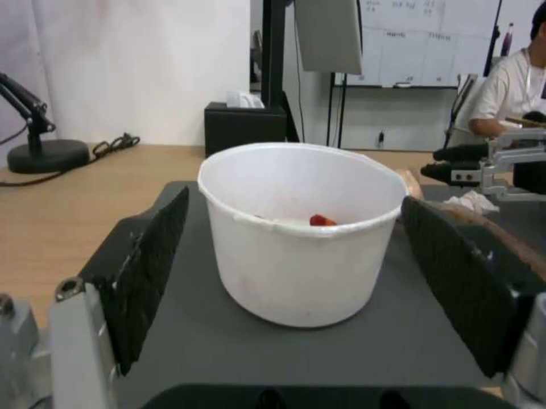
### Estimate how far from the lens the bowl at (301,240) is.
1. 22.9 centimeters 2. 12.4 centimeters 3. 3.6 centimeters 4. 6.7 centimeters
1.

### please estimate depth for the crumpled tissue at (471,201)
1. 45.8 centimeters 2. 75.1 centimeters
1.

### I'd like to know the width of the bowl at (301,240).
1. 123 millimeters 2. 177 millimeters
2.

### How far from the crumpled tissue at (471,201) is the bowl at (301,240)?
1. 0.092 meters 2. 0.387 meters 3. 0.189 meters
2.

